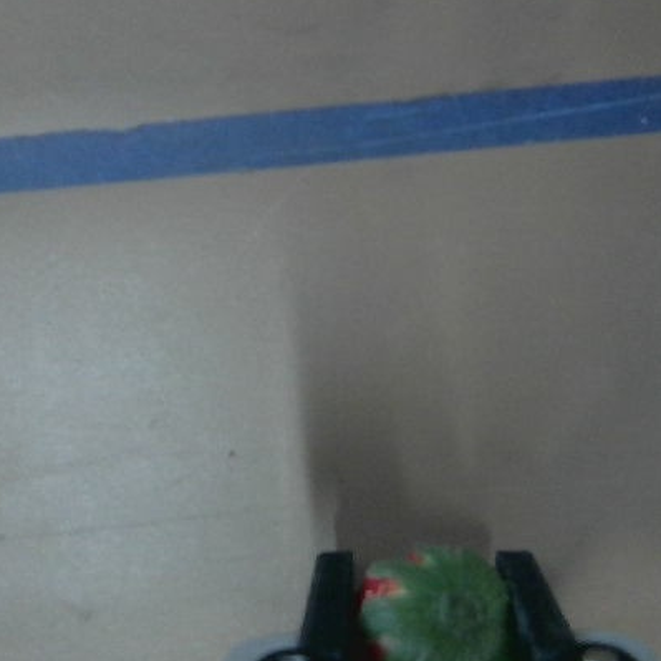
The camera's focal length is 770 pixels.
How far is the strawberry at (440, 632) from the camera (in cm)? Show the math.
Real size ≈ 2.6 cm
Edges: (361, 632), (507, 632)
Size in pixels = 507 − 361 = 146 px
Distance from the camera = focal length × real size / size in pixels = 770 × 2.6 / 146 = 13.7 cm
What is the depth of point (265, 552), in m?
0.158
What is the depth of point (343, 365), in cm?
15.0
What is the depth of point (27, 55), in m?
0.138
